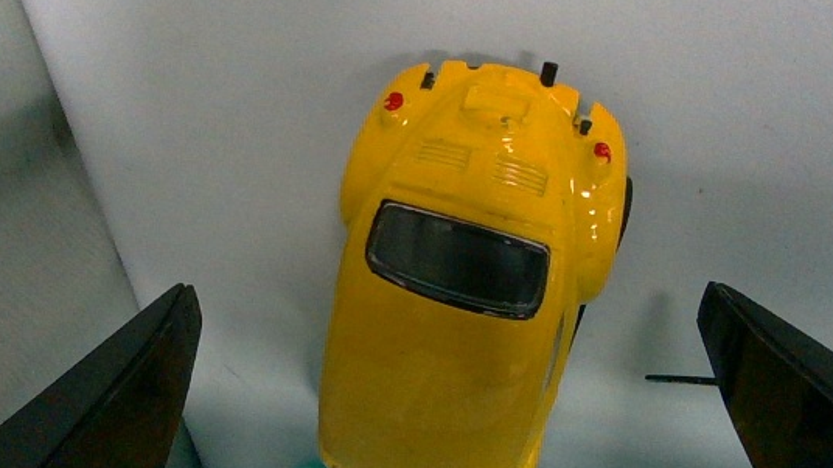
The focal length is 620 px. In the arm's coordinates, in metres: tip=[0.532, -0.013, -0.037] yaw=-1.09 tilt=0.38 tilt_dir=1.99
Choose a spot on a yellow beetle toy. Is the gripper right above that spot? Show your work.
Yellow beetle toy: pixel (470, 291)
Spot straight below the gripper: (437, 288)
Gap right in the image ≈ 0.008 m
Gap up in the image ≈ 0.011 m
Image right, in the arm's axes = (cos(yaw), sin(yaw)) = (cos(-1.09), sin(-1.09)) = (0.462, -0.887)
Image up, in the arm's axes = (-sin(yaw), cos(yaw)) = (0.887, 0.462)
Move = gap right · image right + gap up · image up = 0.008 · (0.462, -0.887) + 0.011 · (0.887, 0.462) = (0.013, -0.002) m
Target = tip + move = (0.532, -0.013) + (0.013, -0.002) = (0.545, -0.015) m
Length of the move = √(0.013² + (-0.002)²) = 0.013 m
Lined up (within 0.02 m)? 0.013 < 0.02, so yes
